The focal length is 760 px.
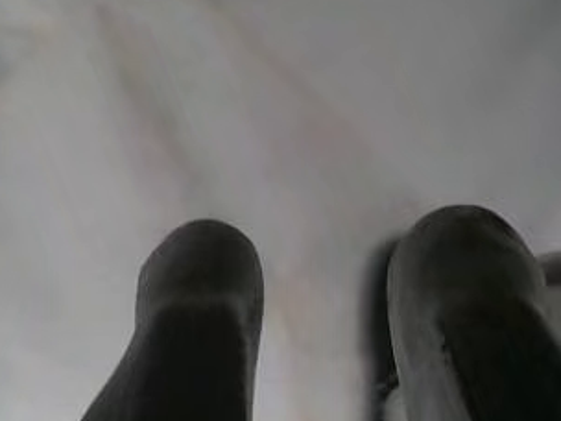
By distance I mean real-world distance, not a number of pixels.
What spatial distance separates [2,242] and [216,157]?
0.193 m

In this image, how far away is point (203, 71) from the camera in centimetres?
60.1

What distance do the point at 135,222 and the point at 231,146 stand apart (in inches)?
3.91

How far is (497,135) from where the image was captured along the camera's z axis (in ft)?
1.934

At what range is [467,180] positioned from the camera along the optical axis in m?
0.593

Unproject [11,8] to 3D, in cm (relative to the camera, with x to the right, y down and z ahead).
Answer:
(-21.8, -16.4, 61.2)

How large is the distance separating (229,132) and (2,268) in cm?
22.1

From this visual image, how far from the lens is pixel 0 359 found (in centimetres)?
62.7

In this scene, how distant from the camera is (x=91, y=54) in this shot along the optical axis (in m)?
0.608

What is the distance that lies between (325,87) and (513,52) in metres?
0.147

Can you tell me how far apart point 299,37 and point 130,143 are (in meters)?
0.159

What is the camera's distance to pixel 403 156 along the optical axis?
0.594 metres

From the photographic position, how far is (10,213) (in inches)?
24.39

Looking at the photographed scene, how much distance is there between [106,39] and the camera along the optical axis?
60.6 cm

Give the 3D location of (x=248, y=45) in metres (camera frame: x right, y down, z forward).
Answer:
(-0.026, -0.130, 0.598)

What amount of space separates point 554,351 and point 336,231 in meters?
0.532

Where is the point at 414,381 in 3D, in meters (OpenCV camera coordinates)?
(0.015, 0.019, 0.086)

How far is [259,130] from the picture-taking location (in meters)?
0.600
